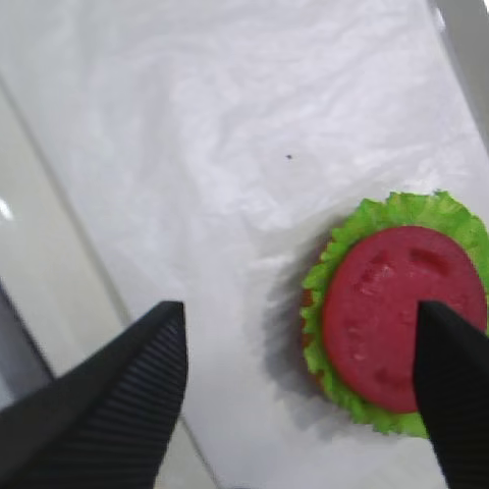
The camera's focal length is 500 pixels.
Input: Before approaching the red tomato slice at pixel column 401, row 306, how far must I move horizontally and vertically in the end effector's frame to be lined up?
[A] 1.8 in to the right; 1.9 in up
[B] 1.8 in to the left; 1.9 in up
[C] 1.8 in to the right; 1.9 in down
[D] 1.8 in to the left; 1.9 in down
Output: [C]
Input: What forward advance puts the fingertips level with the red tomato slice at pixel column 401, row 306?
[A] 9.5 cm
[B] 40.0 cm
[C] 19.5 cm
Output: [A]
